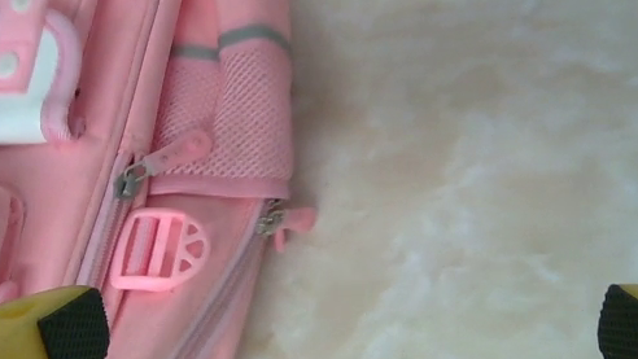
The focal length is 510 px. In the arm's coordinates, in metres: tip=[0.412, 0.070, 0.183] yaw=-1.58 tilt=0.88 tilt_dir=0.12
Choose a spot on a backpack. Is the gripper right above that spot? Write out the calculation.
Backpack: pixel (79, 64)
Where the gripper would land: (407, 332)
Gap right in the picture: about -0.139 m
Gap up in the picture: about 0.112 m
Picture right, in the arm's axes = (cos(yaw), sin(yaw)) = (cos(-1.58), sin(-1.58)) = (-0.009, -1.000)
Picture up, in the arm's axes = (-sin(yaw), cos(yaw)) = (1.000, -0.009)
Move = gap right * picture right + gap up * picture up = -0.139 * (-0.009, -1.000) + 0.112 * (1.000, -0.009) = (0.113, 0.138) m
New position = tip + move = (0.412, 0.070) + (0.113, 0.138) = (0.525, 0.208) m
Distance to move = sqrt(0.113^2 + 0.138^2) = 0.178 m
Lined up (within 0.02 m)? 0.178 >= 0.02, so no
